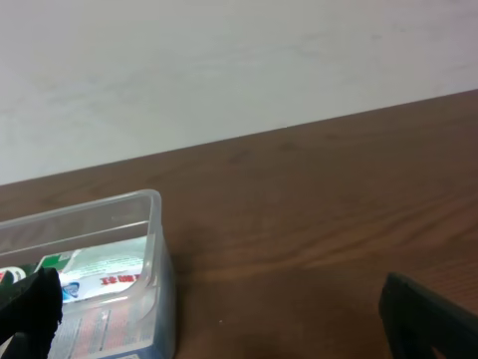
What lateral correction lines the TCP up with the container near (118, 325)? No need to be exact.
Estimate: 77 mm to the left.
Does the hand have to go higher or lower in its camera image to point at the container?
Down, in its own frame.
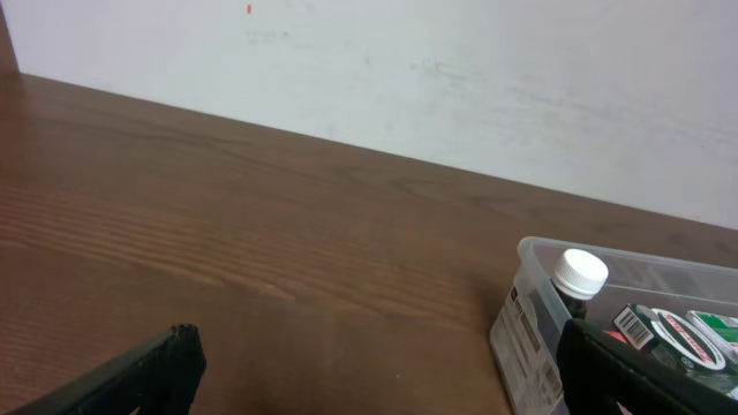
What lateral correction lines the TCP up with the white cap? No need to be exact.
Estimate: 136 mm to the right.
